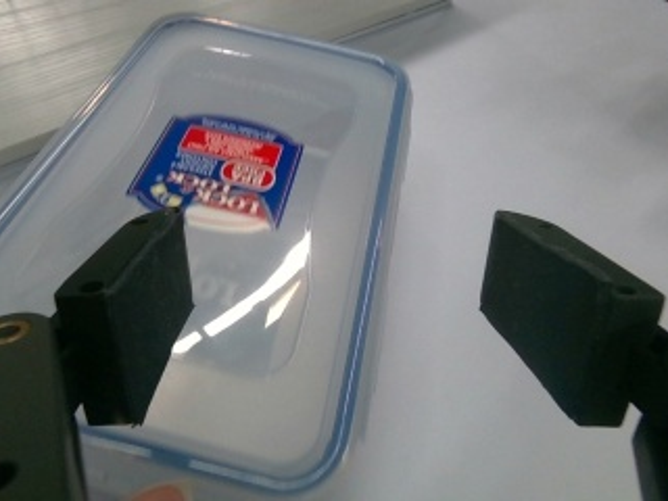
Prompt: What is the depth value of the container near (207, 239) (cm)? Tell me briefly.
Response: Looks like 14 cm.

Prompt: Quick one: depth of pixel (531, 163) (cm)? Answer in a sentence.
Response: It's 30 cm away.

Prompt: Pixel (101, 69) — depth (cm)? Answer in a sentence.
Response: Pixel (101, 69) sits about 27 cm away.

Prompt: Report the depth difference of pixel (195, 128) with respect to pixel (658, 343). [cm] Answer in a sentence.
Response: The gap is 9 cm.

